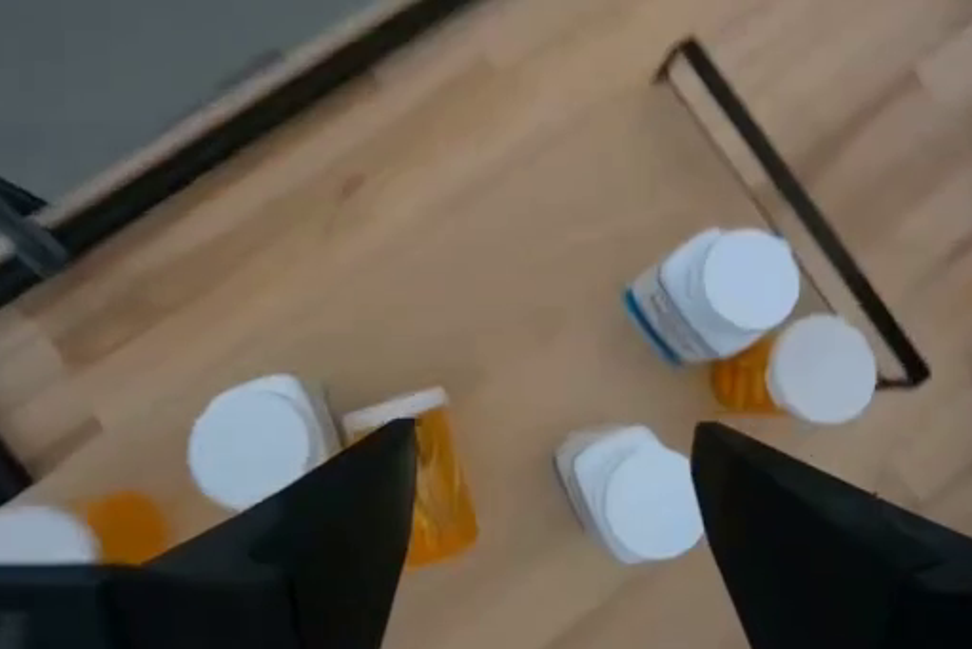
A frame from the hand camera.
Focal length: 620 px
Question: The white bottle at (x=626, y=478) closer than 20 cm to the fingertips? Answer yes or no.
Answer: Yes.

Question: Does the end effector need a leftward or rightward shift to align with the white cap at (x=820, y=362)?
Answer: Right.

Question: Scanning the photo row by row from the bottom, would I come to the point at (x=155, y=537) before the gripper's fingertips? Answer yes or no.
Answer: Yes.

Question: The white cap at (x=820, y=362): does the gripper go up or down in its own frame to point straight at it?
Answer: Down.

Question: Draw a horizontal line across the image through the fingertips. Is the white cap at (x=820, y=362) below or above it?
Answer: Above.

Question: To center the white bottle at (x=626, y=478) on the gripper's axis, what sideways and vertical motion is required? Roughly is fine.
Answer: Right: 3 cm, then down: 6 cm.

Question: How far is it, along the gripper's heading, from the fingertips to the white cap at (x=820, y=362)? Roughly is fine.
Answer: 13 cm.

